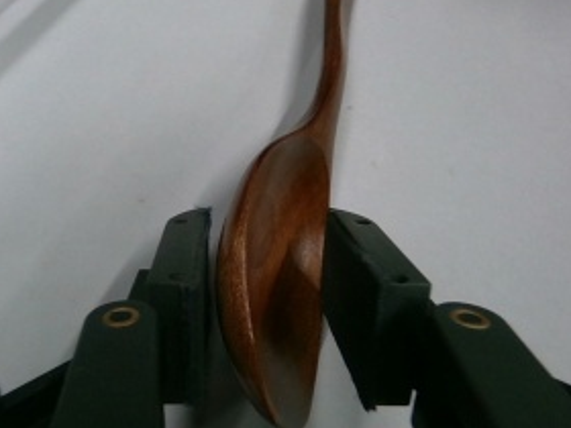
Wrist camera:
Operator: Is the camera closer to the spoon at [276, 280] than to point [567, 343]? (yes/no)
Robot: yes
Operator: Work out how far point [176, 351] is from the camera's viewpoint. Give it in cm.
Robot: 6.9 centimeters
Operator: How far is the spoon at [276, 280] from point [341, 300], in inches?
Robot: 0.5 inches
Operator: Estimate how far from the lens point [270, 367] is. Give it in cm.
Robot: 7.7 centimeters
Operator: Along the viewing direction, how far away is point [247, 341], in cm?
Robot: 7.3 centimeters
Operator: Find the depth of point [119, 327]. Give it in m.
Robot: 0.060 meters
